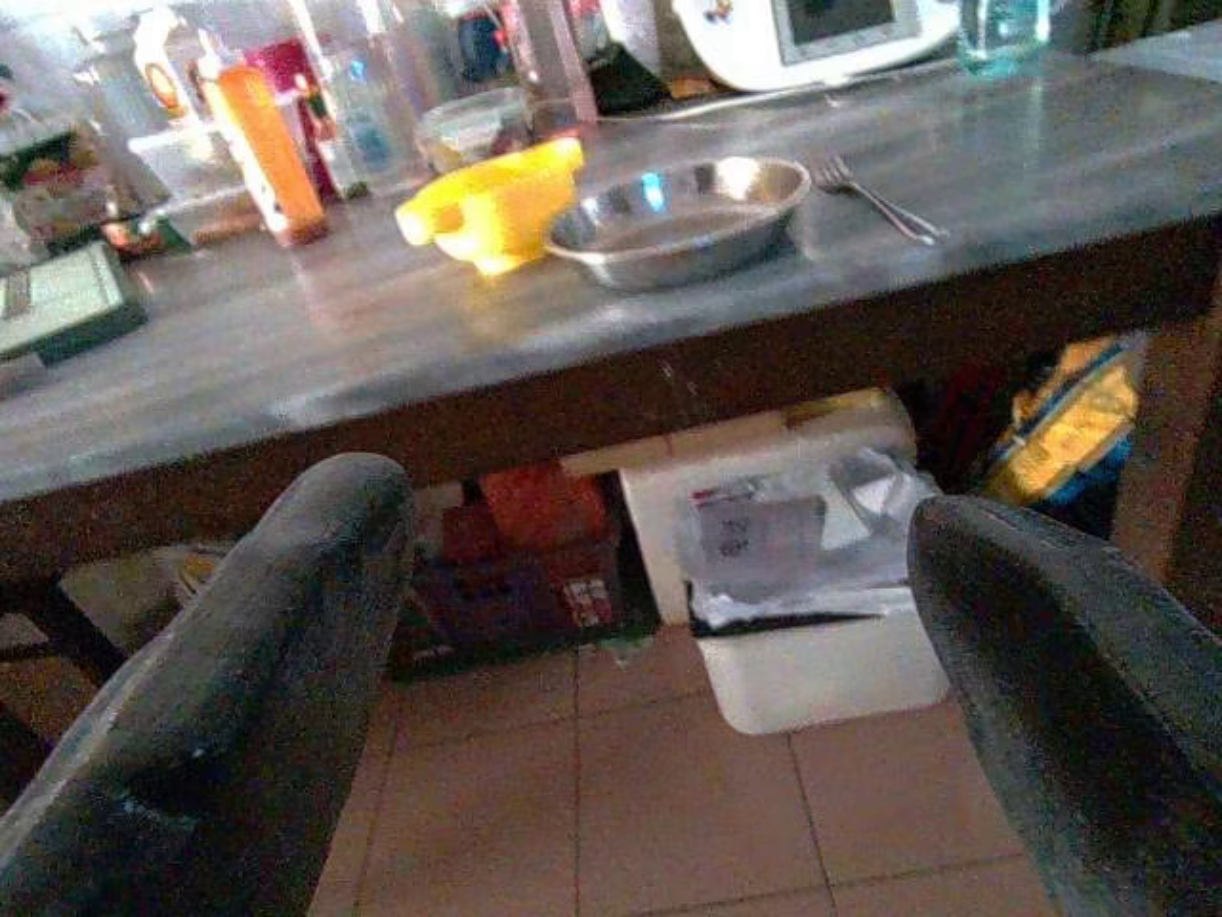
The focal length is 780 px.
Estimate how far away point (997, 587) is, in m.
0.083
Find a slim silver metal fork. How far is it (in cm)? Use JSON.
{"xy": [833, 176], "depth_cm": 51.2}
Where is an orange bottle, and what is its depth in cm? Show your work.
Position in the image: (239, 96)
Opposite edges: (237, 160), (288, 135)
Size in pixels = sqrt((288 - 237)**2 + (160 - 135)**2) = 57 px
Physical size ~ 4.9 cm
Distance = focal length * physical size / size in pixels = 780 * 4.9 / 57 = 67.1 cm
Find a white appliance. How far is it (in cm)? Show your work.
Position in the image: (760, 46)
Opposite edges: (694, 45), (938, 45)
Size in pixels = 938 - 694 = 244 px
Physical size ~ 21.5 cm
Distance = focal length * physical size / size in pixels = 780 * 21.5 / 244 = 68.7 cm
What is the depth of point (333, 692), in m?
0.075
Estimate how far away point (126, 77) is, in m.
0.893
